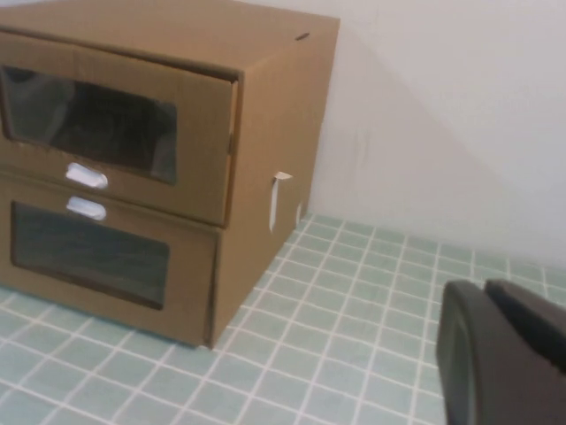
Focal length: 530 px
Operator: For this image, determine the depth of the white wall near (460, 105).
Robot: Around 683 millimeters.
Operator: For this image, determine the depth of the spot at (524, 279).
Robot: Around 725 millimeters.
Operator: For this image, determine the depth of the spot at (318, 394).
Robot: Around 500 millimeters.
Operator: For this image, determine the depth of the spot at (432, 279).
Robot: Around 697 millimeters.
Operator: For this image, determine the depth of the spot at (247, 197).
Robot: Around 496 millimeters.
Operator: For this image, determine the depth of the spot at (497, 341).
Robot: Around 80 millimeters.
